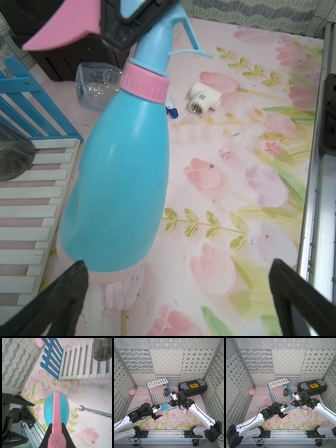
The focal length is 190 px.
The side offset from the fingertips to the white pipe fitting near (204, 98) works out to 5.1 cm to the right.
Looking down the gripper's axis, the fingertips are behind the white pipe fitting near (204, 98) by 32.4 cm.
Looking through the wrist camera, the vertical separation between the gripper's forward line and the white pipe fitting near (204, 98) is 2.9 cm up.
